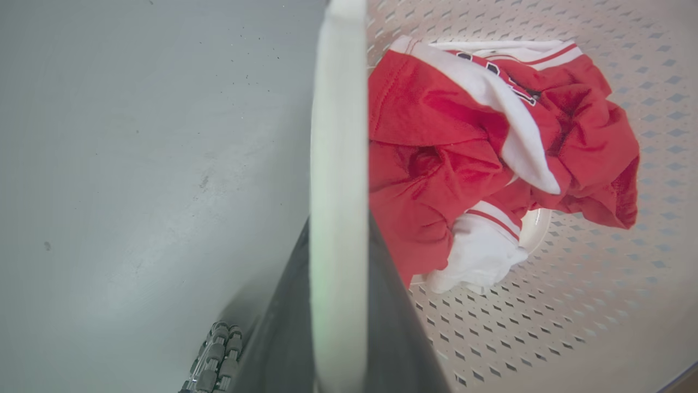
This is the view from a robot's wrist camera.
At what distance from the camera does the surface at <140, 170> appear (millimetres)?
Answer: 391 mm
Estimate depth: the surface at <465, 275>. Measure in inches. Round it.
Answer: 9 in
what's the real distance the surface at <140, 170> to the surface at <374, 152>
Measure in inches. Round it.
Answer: 15 in
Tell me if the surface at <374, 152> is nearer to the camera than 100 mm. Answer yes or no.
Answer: no
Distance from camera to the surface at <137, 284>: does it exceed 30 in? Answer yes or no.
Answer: no
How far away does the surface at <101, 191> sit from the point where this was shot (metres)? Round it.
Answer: 0.38 m
